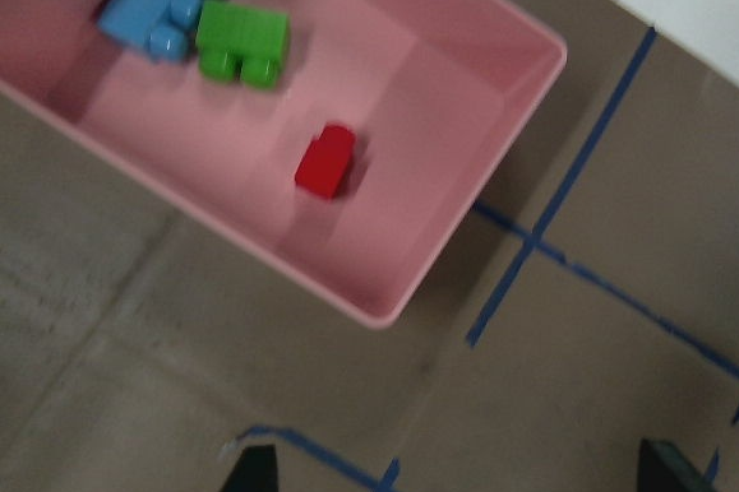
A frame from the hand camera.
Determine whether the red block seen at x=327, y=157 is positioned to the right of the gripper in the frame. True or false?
false
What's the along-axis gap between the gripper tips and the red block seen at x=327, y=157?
Approximately 0.298 meters.
